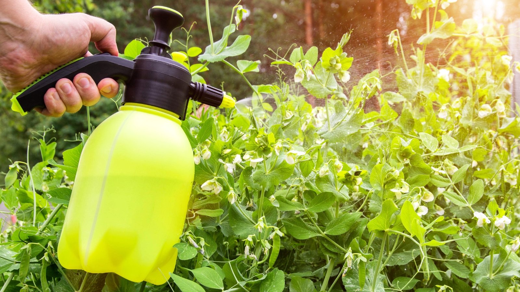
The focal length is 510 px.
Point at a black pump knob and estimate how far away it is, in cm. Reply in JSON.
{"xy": [164, 24], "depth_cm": 55.0}
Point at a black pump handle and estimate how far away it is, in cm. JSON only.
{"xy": [71, 70], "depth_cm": 55.7}
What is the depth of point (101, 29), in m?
0.635
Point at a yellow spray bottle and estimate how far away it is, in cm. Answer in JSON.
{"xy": [132, 162], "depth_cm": 49.2}
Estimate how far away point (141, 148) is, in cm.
49.5
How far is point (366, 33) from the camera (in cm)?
67.9
